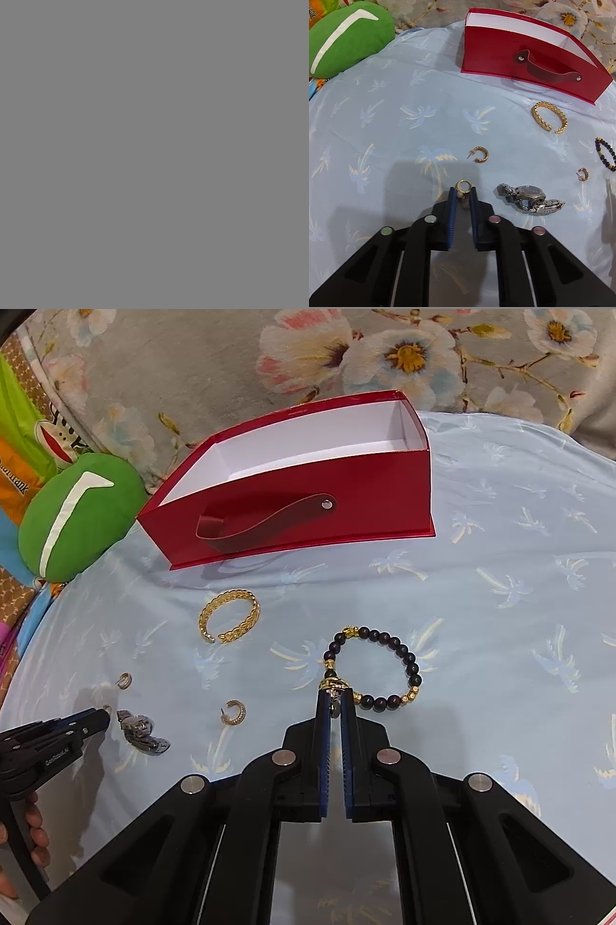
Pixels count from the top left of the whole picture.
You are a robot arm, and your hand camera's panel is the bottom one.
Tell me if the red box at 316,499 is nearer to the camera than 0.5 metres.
yes

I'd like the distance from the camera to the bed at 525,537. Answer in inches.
9.0 inches

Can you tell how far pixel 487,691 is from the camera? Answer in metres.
0.152 metres

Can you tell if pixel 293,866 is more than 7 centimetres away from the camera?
yes

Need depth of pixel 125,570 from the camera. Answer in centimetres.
41.2 centimetres

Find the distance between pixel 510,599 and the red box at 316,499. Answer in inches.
7.3 inches

